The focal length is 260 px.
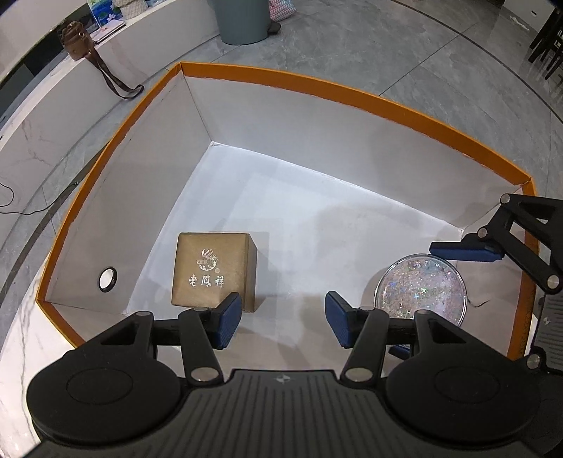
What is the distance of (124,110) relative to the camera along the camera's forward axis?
87.7cm

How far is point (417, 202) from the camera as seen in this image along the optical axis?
21.6 centimetres

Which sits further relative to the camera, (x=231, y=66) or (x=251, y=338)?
(x=251, y=338)

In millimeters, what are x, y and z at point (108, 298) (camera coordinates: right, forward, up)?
(-155, 192, -57)

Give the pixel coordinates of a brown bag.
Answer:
(77, 42)

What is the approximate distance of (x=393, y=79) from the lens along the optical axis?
837 millimetres

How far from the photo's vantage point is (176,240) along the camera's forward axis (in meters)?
0.234

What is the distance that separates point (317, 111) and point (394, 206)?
0.114 meters

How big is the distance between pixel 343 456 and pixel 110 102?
4.213ft

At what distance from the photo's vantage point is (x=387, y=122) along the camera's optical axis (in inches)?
6.12

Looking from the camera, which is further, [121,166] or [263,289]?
[263,289]

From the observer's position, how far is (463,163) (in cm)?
15.0

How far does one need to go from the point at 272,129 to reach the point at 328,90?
74mm

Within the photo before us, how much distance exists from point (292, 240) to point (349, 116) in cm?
11.3

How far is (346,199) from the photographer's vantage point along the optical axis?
0.235 meters

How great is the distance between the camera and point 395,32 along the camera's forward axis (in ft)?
3.208

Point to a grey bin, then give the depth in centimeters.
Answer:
[243, 21], 84.5 centimeters

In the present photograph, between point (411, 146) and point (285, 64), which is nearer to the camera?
point (411, 146)

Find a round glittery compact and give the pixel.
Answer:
(422,292)

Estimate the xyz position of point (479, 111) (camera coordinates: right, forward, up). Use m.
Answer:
(0.825, 0.776, 0.515)
